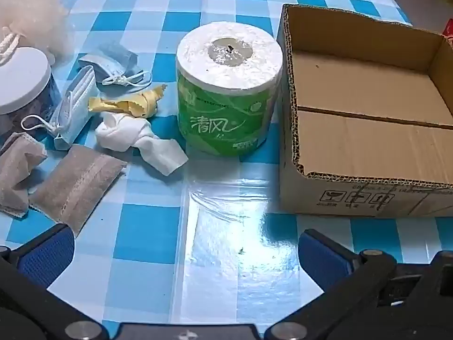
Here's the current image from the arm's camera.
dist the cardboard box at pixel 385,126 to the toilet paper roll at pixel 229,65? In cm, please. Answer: About 22cm.
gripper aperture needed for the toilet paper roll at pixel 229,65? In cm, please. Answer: Roughly 9cm.
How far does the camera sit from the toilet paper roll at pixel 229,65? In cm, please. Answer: It's roughly 30cm from the lens.
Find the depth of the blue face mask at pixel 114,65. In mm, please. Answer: Close to 409mm.
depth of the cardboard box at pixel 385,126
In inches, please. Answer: That's 14in.
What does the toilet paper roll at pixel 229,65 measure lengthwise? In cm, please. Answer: Probably 13cm.
